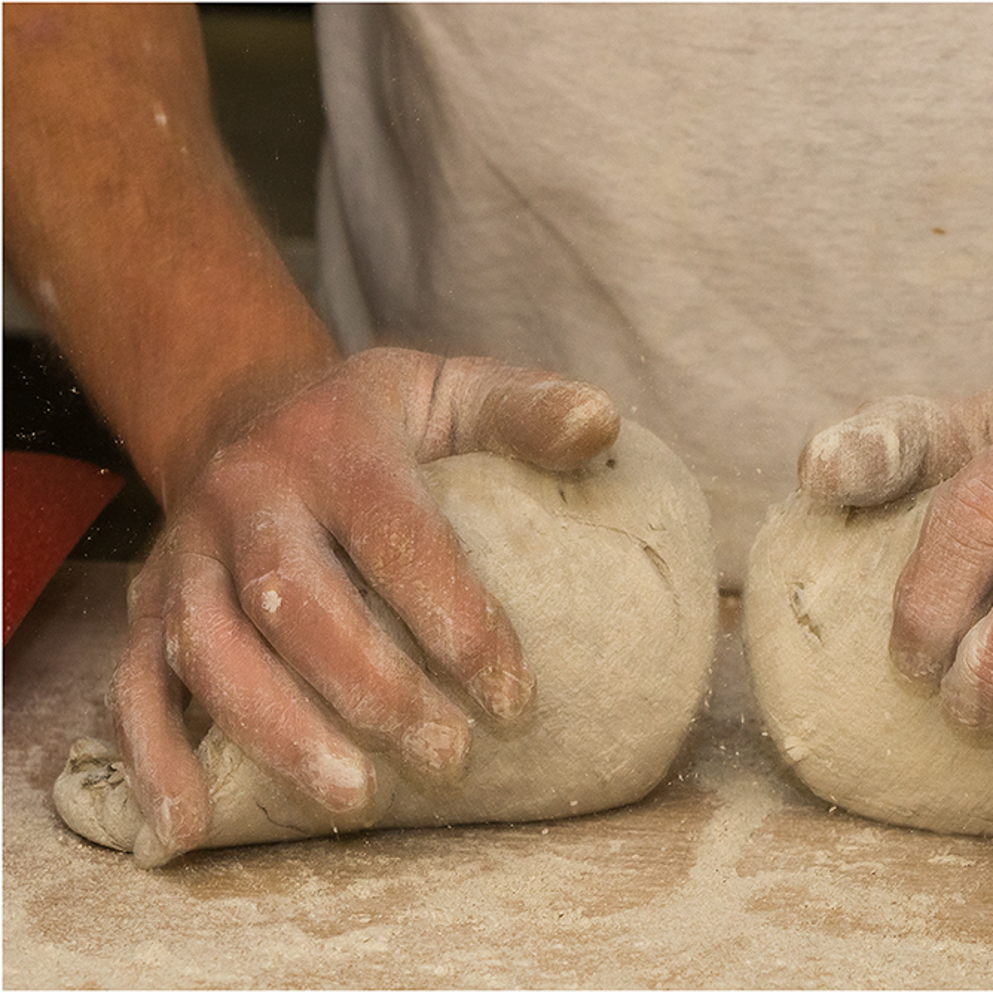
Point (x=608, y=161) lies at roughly 72.4 cm from the camera.
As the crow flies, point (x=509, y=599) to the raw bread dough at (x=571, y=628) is 2.1 cm.
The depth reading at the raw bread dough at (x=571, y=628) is 63.5 cm.
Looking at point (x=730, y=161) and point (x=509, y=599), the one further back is point (x=730, y=161).
